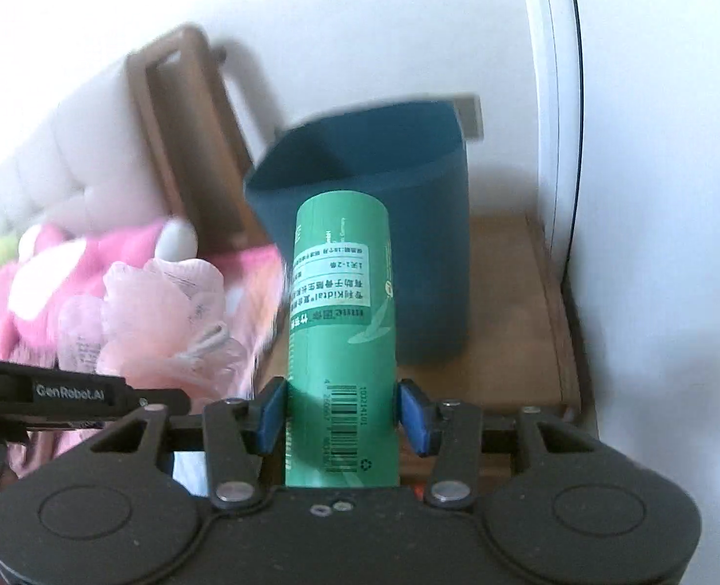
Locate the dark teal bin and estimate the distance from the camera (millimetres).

(430,244), 355 millimetres

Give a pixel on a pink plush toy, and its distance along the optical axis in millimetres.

(83,271), 533 millimetres

